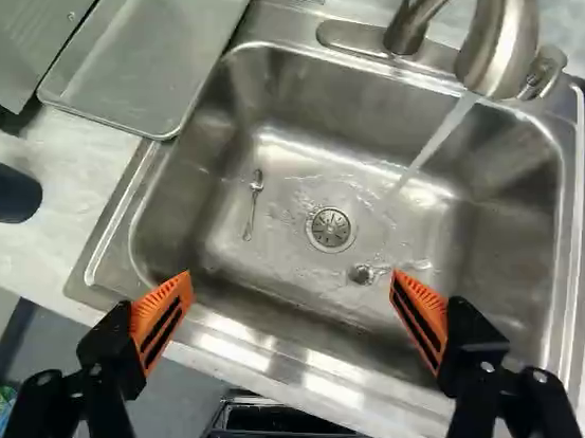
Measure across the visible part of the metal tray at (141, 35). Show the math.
Real size ≈ 21.4 cm
Opposite edges: (93, 10), (209, 71)
Size in the image = √((209 - 93)² + (71 - 10)²) = 131 px
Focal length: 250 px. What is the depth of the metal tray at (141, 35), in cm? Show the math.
Depth = focal length × real size / size in the image = 250 × 21.4 / 131 = 40.8 cm
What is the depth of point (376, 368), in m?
0.301
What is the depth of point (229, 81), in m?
0.412
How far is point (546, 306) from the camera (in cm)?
30.4
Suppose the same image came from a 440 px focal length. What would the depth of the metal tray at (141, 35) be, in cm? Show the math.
Depth = focal length × real size / size in the image = 440 × 21.4 / 131 = 71.9 cm
